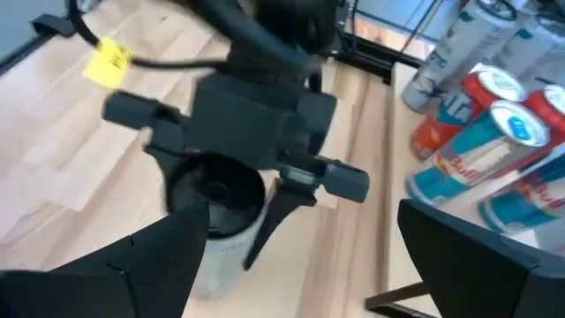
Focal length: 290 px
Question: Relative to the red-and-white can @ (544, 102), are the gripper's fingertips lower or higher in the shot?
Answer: In the shot, the gripper's fingertips appear lower than the red-and-white can @ (544, 102).

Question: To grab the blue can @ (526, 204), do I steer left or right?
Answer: Right, as far as I can tell.

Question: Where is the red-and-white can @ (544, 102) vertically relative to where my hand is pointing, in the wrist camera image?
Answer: Approximately 6mm up.

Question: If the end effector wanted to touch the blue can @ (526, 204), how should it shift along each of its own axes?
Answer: Move the gripper 255mm right, 97mm down and 174mm forward.

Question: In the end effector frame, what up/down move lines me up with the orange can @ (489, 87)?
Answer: Approximately 23mm up.

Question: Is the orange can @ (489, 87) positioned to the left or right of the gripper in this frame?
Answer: right

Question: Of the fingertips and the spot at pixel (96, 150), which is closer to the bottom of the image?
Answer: The fingertips are closer to the bottom edge than the spot at pixel (96, 150).

